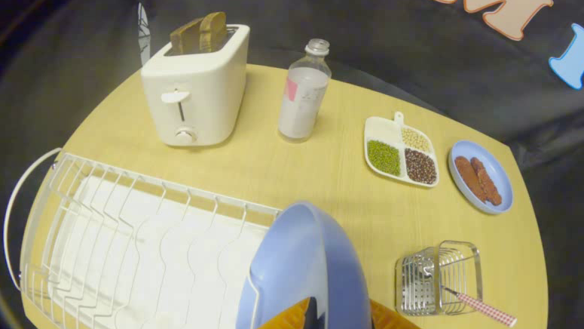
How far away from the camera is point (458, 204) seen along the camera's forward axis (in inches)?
15.17

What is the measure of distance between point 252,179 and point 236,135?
0.103 m

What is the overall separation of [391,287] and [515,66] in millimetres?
721

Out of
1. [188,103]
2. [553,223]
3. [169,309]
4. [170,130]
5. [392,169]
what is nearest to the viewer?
[169,309]

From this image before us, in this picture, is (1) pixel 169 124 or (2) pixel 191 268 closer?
(2) pixel 191 268

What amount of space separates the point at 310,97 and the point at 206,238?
25.6 cm

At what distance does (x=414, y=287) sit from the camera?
0.248 m

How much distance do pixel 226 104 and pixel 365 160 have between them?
0.809ft

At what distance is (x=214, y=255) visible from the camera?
0.927 ft

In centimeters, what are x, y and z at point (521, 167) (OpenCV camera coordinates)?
(83.7, -3.5, 63.2)

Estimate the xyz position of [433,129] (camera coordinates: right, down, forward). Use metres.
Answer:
(0.326, -0.109, 0.514)

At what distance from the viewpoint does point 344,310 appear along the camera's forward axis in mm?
83

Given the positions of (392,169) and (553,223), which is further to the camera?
(553,223)

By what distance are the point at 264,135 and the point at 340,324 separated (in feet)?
1.231

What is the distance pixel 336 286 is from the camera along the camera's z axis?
0.307 ft

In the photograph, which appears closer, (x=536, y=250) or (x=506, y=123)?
(x=536, y=250)

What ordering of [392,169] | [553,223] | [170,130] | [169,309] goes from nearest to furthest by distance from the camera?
[169,309]
[170,130]
[392,169]
[553,223]

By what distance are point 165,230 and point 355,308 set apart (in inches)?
11.32

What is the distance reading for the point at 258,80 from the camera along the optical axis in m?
0.518

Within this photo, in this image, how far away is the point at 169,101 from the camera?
0.281m

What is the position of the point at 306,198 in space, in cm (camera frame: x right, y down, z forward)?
(2.0, 5.6, 35.7)

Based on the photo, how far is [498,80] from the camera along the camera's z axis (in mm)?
481

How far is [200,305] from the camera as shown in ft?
0.785
